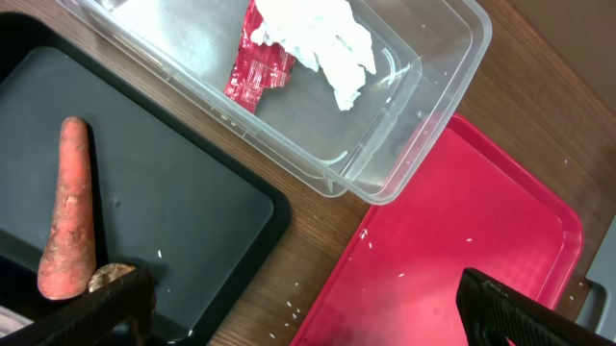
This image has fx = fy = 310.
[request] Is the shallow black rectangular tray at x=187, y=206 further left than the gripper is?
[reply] Yes.
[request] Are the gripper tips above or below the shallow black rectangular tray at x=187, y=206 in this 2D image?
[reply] Below.
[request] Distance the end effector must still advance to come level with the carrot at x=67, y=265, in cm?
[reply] 11.2 cm.
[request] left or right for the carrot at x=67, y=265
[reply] Left.
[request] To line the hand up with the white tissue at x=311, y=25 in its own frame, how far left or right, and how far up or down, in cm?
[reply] 0.2 cm to the right, 6.9 cm up.
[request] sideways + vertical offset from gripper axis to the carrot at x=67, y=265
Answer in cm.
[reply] 18.6 cm to the left, 9.6 cm down.
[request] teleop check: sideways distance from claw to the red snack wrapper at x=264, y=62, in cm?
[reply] 4.1 cm to the left.
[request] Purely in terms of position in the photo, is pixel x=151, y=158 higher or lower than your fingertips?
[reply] Higher.
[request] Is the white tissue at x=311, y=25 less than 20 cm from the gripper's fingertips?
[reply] No.
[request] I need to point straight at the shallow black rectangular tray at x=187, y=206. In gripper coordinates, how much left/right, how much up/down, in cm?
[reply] 11.4 cm to the left, 8.4 cm down.
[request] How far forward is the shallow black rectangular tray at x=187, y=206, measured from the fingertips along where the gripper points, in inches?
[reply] 7.0 in.
